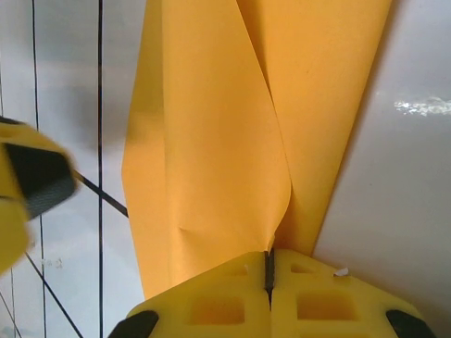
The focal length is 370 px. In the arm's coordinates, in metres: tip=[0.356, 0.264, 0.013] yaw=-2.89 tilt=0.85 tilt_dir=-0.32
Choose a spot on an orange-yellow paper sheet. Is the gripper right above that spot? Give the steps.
Orange-yellow paper sheet: at (251, 77)
Spot straight below the gripper: (280, 267)
Gap right in the image ~ -0.001 m
Gap up in the image ~ 0.049 m
Image right, in the arm's axes = (cos(yaw), sin(yaw)) = (cos(-2.89), sin(-2.89)) = (-0.969, -0.249)
Image up, in the arm's axes = (-sin(yaw), cos(yaw)) = (0.249, -0.969)
Move = gap right * image right + gap up * image up = -0.001 * (-0.969, -0.249) + 0.049 * (0.249, -0.969) = (0.013, -0.047) m
Goal = tip + move = (0.356, 0.264) + (0.013, -0.047) = (0.369, 0.217) m
Distance to move = sqrt(0.013**2 + (-0.047)**2) = 0.049 m
Lined up (within 0.02 m)? 0.049 >= 0.02, so no
